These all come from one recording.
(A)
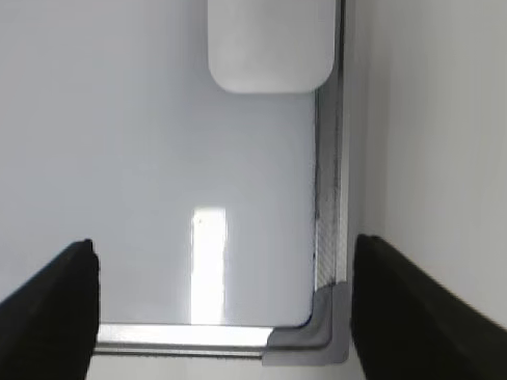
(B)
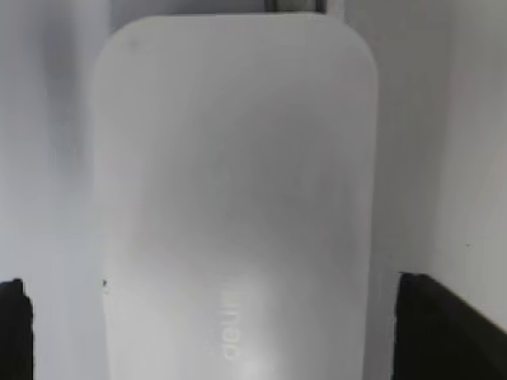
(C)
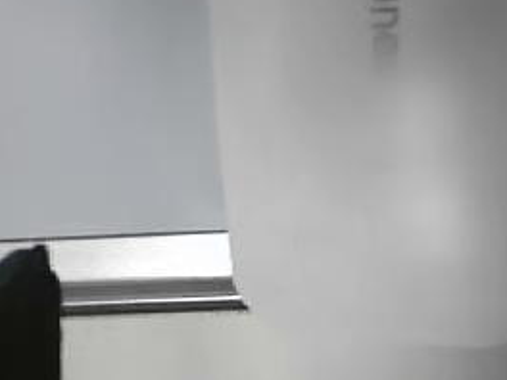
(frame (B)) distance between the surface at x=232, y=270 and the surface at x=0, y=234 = 7.5 cm.
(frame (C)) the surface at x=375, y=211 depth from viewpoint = 16.7 cm.
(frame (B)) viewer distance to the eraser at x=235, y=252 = 14.3 cm.
